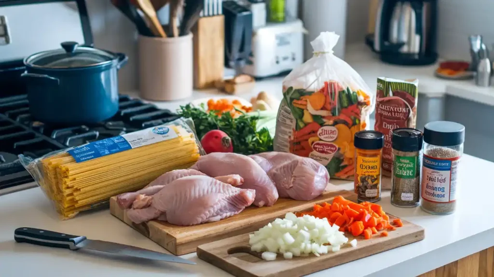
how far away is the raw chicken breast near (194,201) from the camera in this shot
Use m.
Approximately 1.57 metres.

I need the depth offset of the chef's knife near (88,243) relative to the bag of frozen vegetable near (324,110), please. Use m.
Approximately -0.25 metres.

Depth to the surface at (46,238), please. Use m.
Approximately 1.56 metres.

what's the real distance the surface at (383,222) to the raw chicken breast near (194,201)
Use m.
Approximately 0.30 metres.

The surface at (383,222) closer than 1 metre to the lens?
No.

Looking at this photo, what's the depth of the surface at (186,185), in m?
Approximately 1.59 metres.

